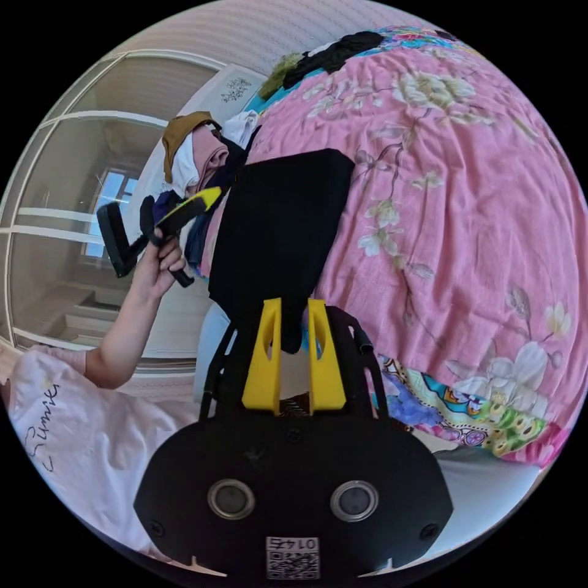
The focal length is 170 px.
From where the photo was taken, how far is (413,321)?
0.197m

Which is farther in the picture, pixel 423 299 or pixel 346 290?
pixel 346 290

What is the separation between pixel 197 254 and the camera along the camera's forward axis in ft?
3.434

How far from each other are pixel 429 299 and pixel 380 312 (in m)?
0.074

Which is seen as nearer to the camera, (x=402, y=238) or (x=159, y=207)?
(x=402, y=238)

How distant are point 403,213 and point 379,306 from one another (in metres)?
0.153

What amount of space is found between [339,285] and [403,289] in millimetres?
109

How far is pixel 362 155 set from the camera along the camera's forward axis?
0.887 feet

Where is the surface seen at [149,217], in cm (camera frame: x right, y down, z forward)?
(-97.3, -56.8, 84.8)

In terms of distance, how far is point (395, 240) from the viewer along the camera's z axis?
8.77 inches

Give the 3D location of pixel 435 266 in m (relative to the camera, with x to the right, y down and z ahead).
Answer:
(0.191, -0.044, 0.177)

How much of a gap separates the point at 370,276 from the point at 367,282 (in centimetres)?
1.0

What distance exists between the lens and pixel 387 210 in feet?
0.771

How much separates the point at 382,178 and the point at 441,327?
0.895 feet

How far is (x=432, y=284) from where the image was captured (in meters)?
0.179

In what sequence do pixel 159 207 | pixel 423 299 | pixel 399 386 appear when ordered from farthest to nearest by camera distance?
pixel 159 207 → pixel 399 386 → pixel 423 299

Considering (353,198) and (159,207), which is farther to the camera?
(159,207)

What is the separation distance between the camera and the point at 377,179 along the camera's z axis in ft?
0.822

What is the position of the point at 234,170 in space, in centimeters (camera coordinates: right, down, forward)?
(-32.8, -75.3, 79.8)

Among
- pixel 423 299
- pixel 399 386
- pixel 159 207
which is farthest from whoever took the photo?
pixel 159 207

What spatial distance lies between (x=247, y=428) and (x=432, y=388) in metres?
0.289

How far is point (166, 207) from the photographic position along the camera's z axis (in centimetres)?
85.6

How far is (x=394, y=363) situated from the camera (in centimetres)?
23.8
